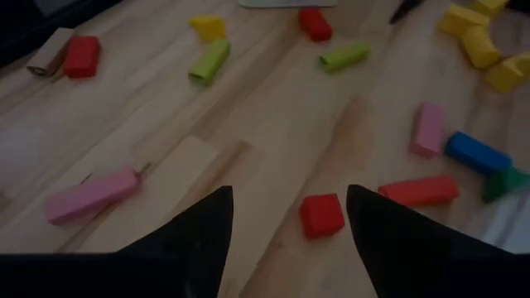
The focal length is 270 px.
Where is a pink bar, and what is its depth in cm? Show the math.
Position in the image: (87, 197)
Endpoints: (86, 182), (97, 210)
Size in the image = √((97 − 86)² + (210 − 182)²) = 30 px
True size ≈ 2.8 cm
Depth = focal length × true size / size in the image = 270 × 2.8 / 30 = 25.2 cm
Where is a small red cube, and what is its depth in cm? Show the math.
Position in the image: (320, 212)
Endpoints: (301, 220), (340, 210)
Size in the image = √((340 − 301)² + (220 − 210)²) = 40 px
True size ≈ 3.6 cm
Depth = focal length × true size / size in the image = 270 × 3.6 / 40 = 24.3 cm
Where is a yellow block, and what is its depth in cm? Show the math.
Position in the image: (209, 24)
Endpoints: (195, 30), (223, 26)
Size in the image = √((223 − 195)² + (30 − 26)²) = 28 px
True size ≈ 4.0 cm
Depth = focal length × true size / size in the image = 270 × 4.0 / 28 = 38.6 cm
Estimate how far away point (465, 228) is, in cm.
26.0
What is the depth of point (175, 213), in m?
0.251
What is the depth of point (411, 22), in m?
0.443
